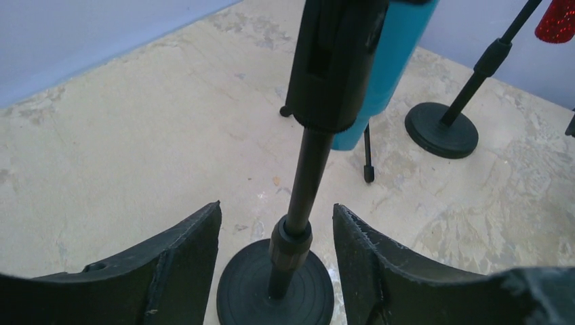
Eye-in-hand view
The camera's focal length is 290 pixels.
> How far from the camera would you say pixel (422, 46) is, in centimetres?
63.0
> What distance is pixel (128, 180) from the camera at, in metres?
0.336
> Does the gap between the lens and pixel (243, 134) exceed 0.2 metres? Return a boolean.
true
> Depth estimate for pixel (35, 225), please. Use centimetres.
29.1
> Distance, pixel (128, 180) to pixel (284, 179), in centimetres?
18.2
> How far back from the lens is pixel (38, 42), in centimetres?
40.4
